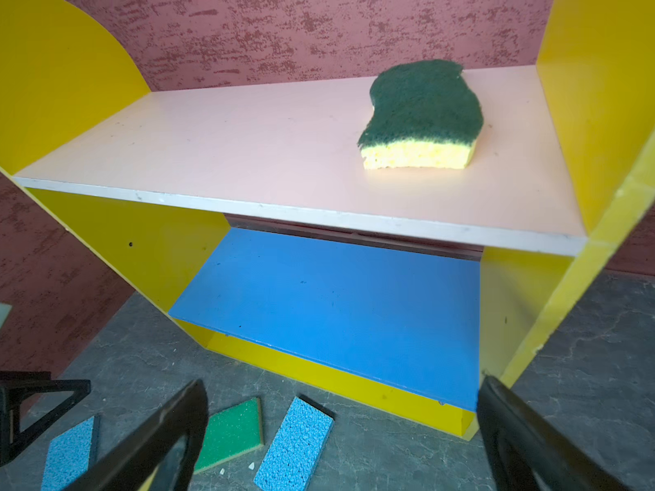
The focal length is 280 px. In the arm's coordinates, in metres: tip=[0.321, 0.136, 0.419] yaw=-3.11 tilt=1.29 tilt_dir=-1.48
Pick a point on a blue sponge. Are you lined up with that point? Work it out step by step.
Blue sponge: pixel (289, 462)
Spot straight below the gripper: (336, 401)
Offset right in the image ~ -0.144 m
Offset up in the image ~ 0.053 m (measured parallel to the ground, though from here the point appears below the landing spot)
Image right, in the arm's axes = (cos(yaw), sin(yaw)) = (cos(-3.11), sin(-3.11)) = (-1.000, -0.032)
Image up, in the arm's axes = (-sin(yaw), cos(yaw)) = (0.032, -1.000)
Move = offset right * image right + offset up * image up = -0.144 * (-1.000, -0.032) + 0.053 * (0.032, -1.000) = (0.146, -0.048) m
New position = tip + move = (0.321, 0.136) + (0.146, -0.048) = (0.467, 0.088) m
Length of the move = sqrt(0.146**2 + (-0.048)**2) = 0.154 m
Lined up (within 0.02 m)? 0.154 >= 0.02, so no
